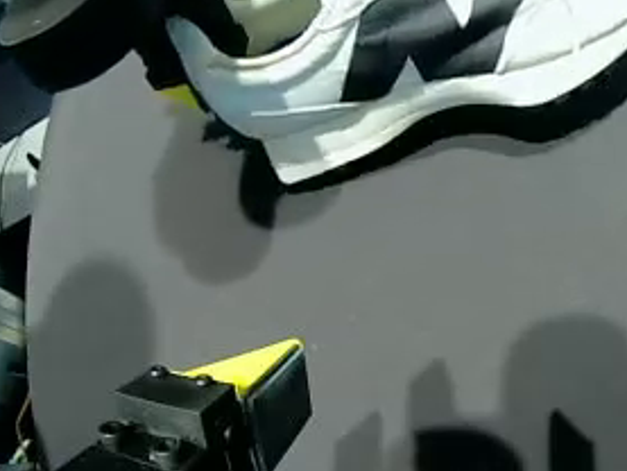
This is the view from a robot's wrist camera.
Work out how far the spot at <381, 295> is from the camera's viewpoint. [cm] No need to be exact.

26 centimeters

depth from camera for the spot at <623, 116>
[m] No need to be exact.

0.25 meters

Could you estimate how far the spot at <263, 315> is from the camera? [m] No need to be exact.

0.28 meters

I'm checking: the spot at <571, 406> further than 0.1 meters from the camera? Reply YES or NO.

YES

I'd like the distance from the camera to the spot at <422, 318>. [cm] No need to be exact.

25 centimeters

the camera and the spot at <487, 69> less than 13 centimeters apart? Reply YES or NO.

NO

